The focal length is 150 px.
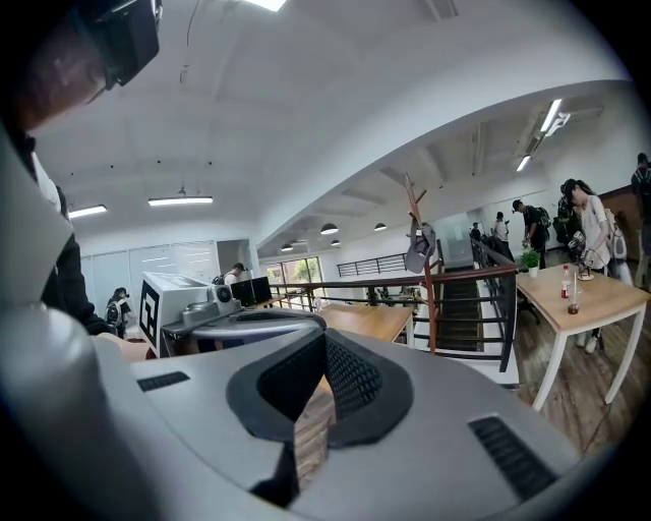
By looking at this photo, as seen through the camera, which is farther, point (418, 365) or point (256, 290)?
point (256, 290)

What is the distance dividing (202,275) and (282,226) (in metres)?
2.381

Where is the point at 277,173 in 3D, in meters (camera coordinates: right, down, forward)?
(-1.011, -1.692, 2.869)

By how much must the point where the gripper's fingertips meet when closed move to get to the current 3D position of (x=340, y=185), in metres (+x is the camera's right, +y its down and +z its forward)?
(0.171, -0.881, 1.616)

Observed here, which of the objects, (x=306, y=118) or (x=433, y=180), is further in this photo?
(x=433, y=180)

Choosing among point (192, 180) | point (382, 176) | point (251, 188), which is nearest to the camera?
point (192, 180)

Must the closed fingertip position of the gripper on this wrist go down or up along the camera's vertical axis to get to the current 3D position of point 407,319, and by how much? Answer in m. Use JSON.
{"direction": "down", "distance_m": 0.442}

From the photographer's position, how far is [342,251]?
27.731 feet

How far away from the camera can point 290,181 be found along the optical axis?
251.8 cm

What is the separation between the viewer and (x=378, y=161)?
4.298 feet

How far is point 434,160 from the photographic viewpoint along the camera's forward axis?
11.219 ft

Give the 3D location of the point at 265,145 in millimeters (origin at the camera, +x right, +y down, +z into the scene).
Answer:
(-1154, -2119, 2463)

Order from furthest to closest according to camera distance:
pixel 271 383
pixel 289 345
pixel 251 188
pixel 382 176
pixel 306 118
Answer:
pixel 382 176, pixel 251 188, pixel 306 118, pixel 289 345, pixel 271 383

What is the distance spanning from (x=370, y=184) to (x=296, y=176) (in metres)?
3.309

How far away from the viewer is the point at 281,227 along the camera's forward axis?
295.0cm

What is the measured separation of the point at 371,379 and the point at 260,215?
420.7cm

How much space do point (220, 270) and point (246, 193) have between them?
7.131ft

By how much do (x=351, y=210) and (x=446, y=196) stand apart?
4006mm

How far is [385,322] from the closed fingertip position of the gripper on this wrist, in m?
1.175

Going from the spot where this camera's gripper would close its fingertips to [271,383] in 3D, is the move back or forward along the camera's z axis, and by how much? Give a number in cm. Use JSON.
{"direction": "back", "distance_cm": 3.8}

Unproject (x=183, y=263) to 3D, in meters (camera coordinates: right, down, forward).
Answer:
(-3.390, 0.174, 2.881)

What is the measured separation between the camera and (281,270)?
7189mm

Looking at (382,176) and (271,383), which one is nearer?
(271,383)

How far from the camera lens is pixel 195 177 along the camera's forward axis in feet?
8.435

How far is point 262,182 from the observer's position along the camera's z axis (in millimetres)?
3447

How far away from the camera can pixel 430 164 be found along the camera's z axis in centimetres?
363.6

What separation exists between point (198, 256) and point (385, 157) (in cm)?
421.0
